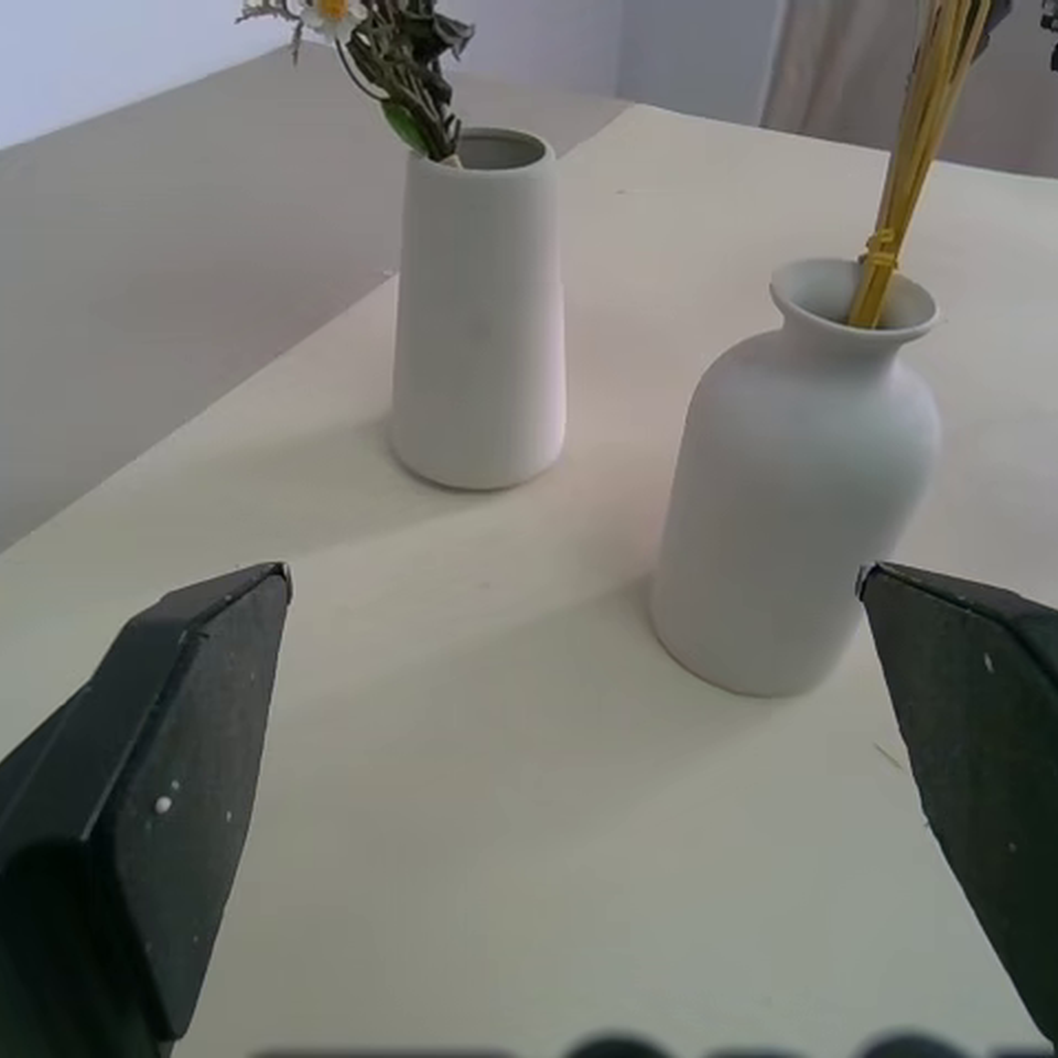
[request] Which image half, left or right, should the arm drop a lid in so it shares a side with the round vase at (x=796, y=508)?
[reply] right
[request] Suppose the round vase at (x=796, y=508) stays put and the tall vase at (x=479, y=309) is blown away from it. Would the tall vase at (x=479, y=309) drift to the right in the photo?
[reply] no
